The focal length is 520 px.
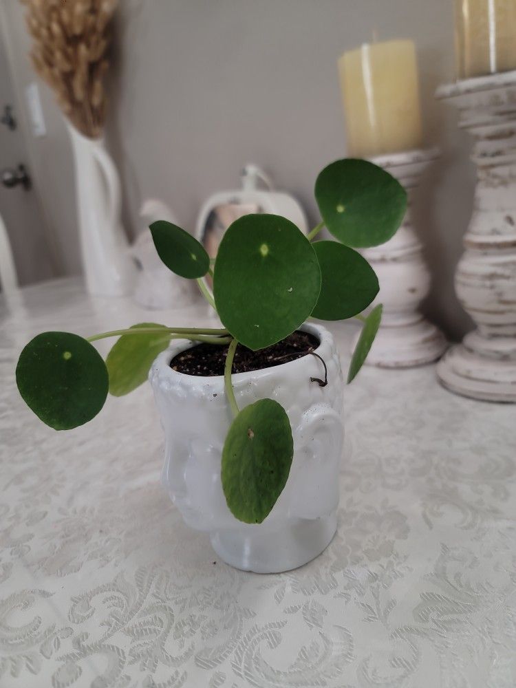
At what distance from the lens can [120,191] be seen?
4.12 ft

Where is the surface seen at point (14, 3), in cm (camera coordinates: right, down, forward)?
(-73, -103, 157)

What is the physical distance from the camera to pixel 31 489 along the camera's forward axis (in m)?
0.50

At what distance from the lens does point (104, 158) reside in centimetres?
117

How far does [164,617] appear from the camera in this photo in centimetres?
33

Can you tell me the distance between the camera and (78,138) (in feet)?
3.90

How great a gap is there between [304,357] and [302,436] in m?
0.05

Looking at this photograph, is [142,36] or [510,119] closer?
[510,119]

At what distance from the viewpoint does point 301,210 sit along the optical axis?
86 centimetres

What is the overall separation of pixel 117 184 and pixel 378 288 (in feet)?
3.24

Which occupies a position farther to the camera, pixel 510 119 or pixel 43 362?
pixel 510 119

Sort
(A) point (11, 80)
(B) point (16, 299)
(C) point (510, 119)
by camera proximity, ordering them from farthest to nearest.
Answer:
(A) point (11, 80)
(B) point (16, 299)
(C) point (510, 119)

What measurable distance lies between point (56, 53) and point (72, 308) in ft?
1.73

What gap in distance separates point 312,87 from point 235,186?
0.28 m

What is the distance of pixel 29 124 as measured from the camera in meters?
1.77

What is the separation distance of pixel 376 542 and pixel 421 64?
60cm

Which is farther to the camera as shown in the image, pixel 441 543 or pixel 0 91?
pixel 0 91

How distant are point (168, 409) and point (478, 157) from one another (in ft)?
1.47

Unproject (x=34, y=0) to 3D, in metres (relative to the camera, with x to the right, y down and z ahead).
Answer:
(-0.45, -0.69, 1.04)

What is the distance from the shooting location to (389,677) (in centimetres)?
28

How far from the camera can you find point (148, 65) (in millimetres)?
1142

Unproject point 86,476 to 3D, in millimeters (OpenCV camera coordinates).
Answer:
(-170, 131, 515)

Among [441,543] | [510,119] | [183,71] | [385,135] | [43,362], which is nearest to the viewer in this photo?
[43,362]
